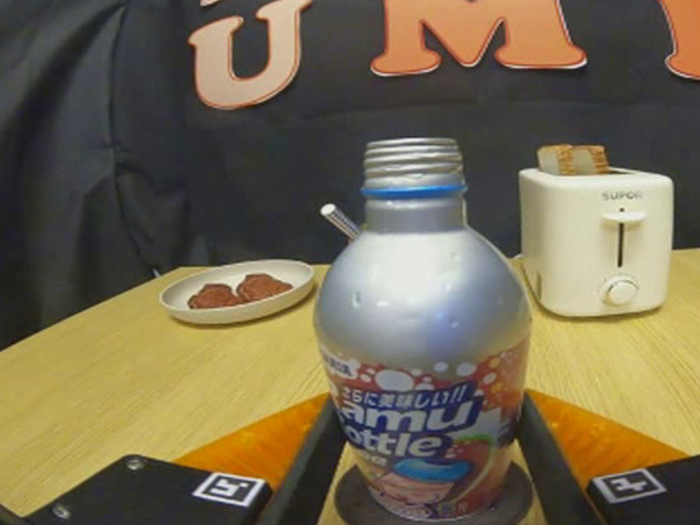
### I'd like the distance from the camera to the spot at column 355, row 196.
81.9 cm

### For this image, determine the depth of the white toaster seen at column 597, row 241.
32.7 cm

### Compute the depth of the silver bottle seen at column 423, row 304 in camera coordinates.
9.9 cm

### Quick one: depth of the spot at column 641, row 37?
48.6 cm

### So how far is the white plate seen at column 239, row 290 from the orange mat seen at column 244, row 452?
46.6 cm

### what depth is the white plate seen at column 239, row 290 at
55.6 cm

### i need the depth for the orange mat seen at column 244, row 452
10.6 cm

